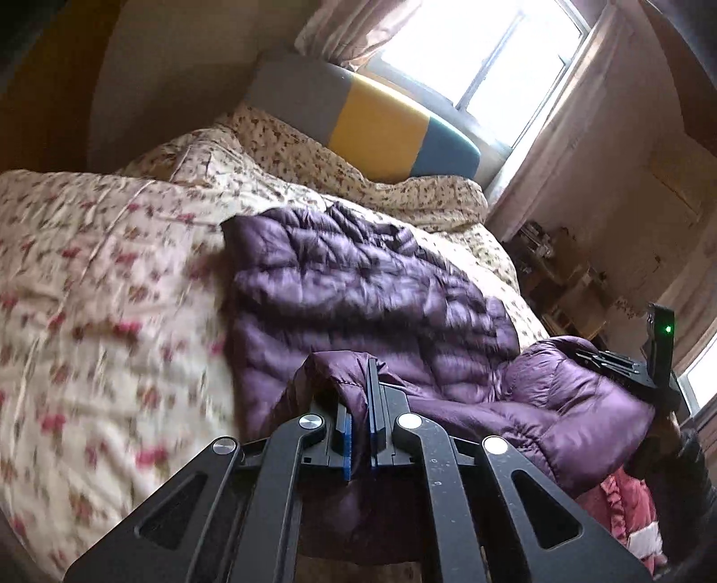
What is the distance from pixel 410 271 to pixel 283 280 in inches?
7.92

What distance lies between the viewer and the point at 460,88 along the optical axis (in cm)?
113.7

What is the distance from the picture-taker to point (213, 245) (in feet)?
1.08

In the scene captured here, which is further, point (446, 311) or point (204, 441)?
point (446, 311)

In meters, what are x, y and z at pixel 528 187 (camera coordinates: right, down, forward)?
(1.006, -0.665, 1.311)

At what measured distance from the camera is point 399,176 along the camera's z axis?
1.08m

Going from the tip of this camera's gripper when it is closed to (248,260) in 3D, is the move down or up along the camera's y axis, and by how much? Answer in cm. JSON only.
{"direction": "up", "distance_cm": 7.8}

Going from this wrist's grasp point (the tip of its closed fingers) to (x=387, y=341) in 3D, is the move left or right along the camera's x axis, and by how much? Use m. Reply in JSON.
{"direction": "right", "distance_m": 0.035}

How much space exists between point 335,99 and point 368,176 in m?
0.35

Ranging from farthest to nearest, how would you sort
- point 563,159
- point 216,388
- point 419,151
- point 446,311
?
point 563,159 → point 419,151 → point 446,311 → point 216,388

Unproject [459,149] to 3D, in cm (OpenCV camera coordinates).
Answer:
(48.1, -71.8, 112.1)

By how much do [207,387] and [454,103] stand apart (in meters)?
1.69

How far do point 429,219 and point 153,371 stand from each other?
1164 millimetres

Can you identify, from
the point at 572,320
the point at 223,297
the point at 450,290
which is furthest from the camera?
the point at 572,320

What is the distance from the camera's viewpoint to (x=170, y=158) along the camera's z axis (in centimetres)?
51.5

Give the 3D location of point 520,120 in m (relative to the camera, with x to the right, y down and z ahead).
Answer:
(1.037, -1.142, 1.260)

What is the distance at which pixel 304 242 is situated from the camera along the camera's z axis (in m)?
0.36

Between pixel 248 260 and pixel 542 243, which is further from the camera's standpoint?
pixel 542 243

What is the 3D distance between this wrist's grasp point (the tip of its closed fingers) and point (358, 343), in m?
0.17

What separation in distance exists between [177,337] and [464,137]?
1413mm

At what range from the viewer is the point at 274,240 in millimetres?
322

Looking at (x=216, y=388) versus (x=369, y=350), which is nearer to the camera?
(x=216, y=388)

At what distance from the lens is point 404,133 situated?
0.98m

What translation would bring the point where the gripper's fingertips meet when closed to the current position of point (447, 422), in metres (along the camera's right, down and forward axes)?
(0.050, 0.034, 0.008)

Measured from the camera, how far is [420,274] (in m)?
0.42

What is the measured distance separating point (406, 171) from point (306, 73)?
23.16 inches

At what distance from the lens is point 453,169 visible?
1162 millimetres
